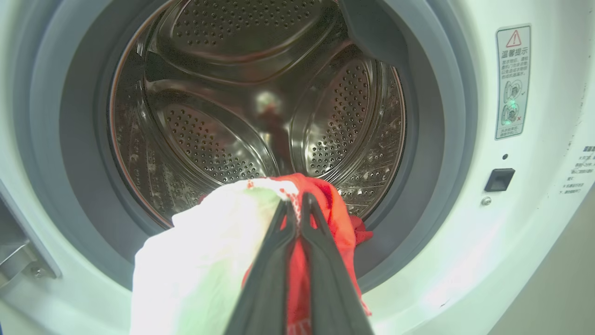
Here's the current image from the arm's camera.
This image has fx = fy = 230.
The direct distance between the surface at (96,101) and the surface at (119,231) works out to 11.4 centimeters.
Of the surface at (82,278) and the surface at (400,13), the more remote from the camera is the surface at (82,278).
The nearer to the camera, of the surface at (119,231) and the surface at (530,53), is the surface at (530,53).
